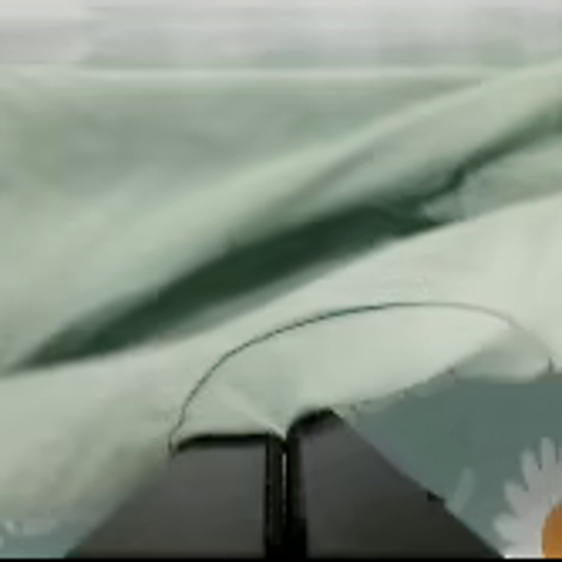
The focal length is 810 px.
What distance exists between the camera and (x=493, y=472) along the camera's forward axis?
17.55 inches

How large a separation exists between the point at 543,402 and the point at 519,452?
0.116 feet

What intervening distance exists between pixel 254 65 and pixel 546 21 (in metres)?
0.219

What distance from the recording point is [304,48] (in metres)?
0.396

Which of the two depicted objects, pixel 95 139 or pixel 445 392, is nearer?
pixel 95 139

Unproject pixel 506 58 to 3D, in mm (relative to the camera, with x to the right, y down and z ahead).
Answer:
(132, -131, 473)

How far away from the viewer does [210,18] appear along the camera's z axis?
1.210 ft

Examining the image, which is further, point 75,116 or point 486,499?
point 486,499

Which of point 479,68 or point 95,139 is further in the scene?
point 479,68

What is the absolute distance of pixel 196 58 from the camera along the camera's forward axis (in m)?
0.363

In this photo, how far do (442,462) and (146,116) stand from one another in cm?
23.4

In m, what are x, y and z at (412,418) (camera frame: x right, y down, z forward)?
(0.068, 0.072, 0.418)

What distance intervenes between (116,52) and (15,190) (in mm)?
76

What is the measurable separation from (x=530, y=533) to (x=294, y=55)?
0.295 meters

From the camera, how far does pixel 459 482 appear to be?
0.432 metres

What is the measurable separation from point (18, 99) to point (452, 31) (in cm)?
24.9

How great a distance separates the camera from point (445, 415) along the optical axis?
16.96 inches

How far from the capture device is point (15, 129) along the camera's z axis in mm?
315

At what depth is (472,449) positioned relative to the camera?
1.438 feet

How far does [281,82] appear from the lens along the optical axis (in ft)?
1.244

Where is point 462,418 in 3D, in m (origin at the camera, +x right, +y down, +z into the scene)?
(0.099, 0.075, 0.436)
